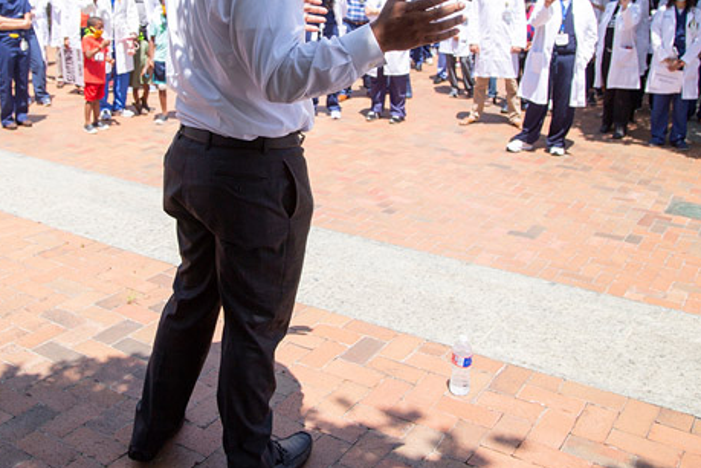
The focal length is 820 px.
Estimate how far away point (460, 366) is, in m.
3.873
